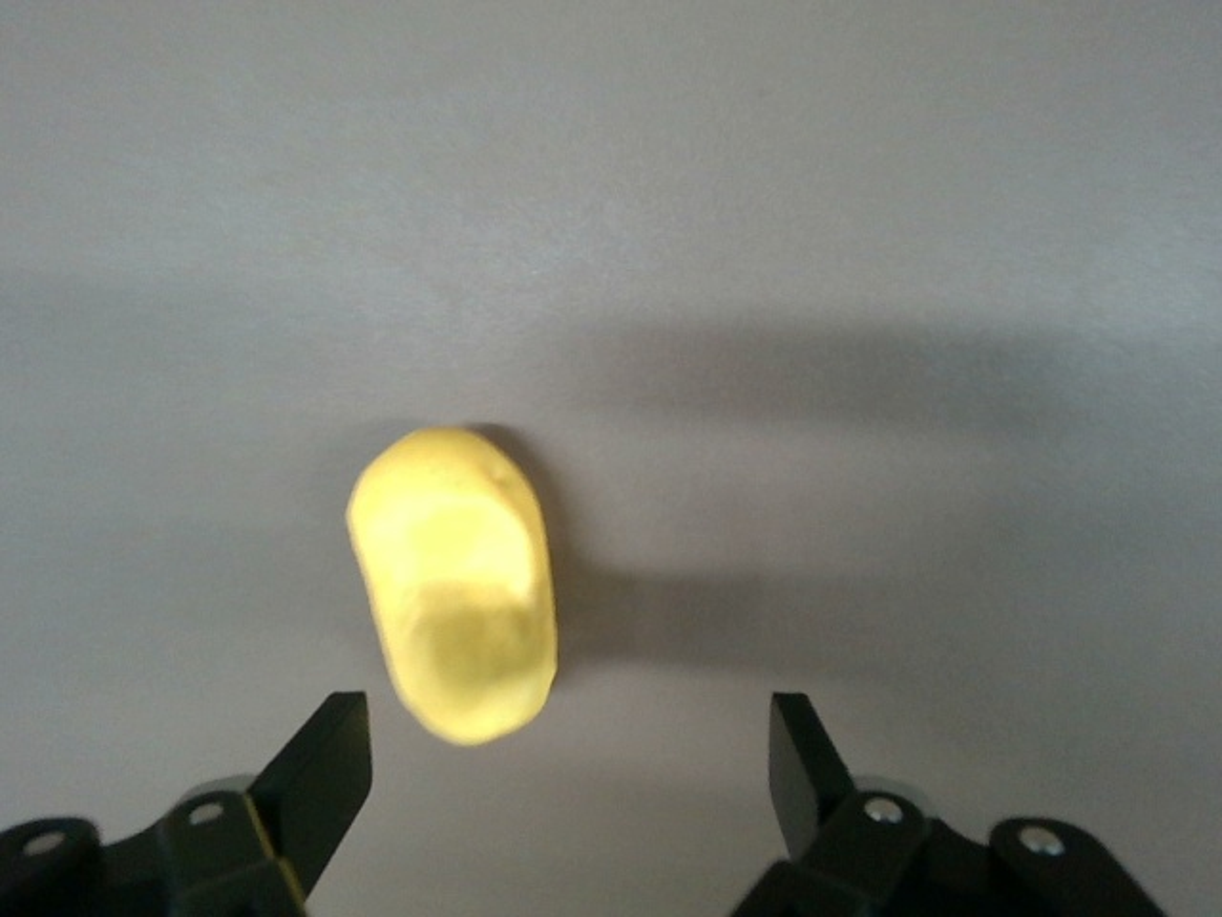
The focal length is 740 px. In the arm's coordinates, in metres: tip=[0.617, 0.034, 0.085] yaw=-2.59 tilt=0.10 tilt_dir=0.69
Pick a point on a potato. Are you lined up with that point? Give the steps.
Potato: at (457, 581)
Going straight down, the gripper lands at: (610, 629)
Offset right in the picture: about -0.036 m
Offset up in the picture: about 0.028 m
Picture right, in the arm's axes = (cos(yaw), sin(yaw)) = (cos(-2.59), sin(-2.59)) = (-0.852, -0.524)
Picture up, in the arm's axes = (-sin(yaw), cos(yaw)) = (0.524, -0.852)
Move = offset right * picture right + offset up * picture up = -0.036 * (-0.852, -0.524) + 0.028 * (0.524, -0.852) = (0.045, -0.005) m
New position = tip + move = (0.617, 0.034) + (0.045, -0.005) = (0.662, 0.029) m
Distance to move = sqrt(0.045^2 + (-0.005)^2) = 0.045 m
Lined up (within 0.02 m)? 0.045 >= 0.02, so no
